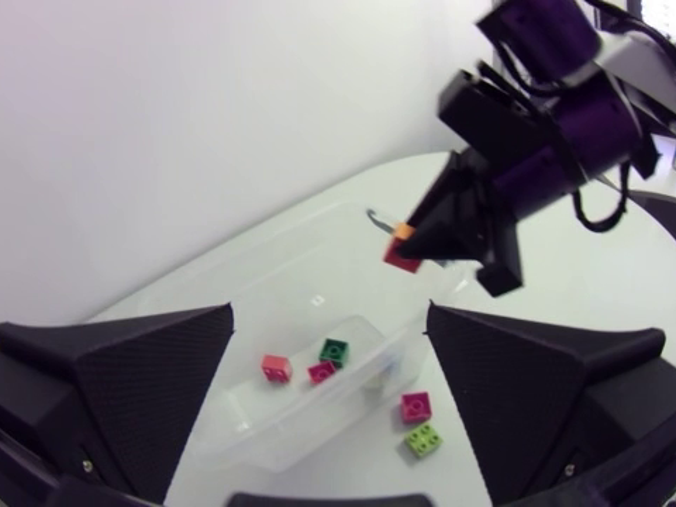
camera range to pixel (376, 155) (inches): 34.1
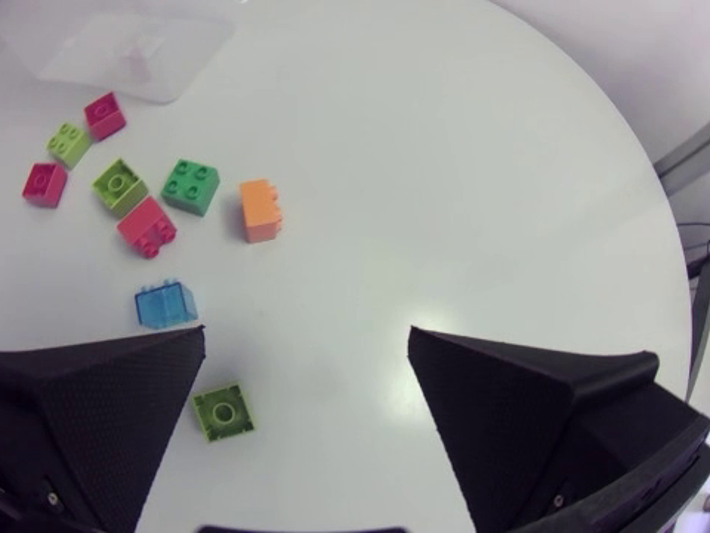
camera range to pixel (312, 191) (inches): 9.7
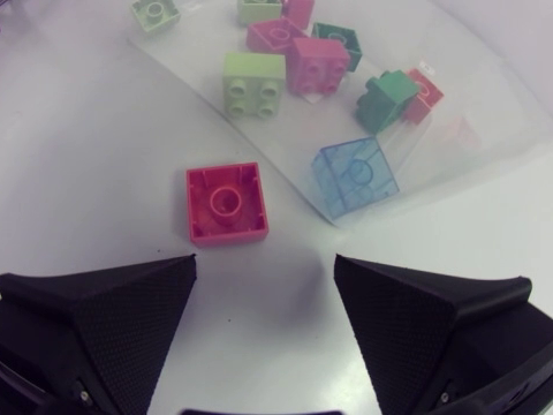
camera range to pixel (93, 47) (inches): 6.2
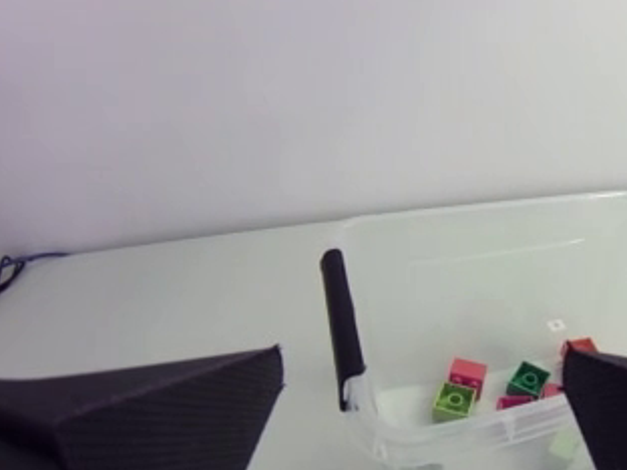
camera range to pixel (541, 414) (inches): 7.0
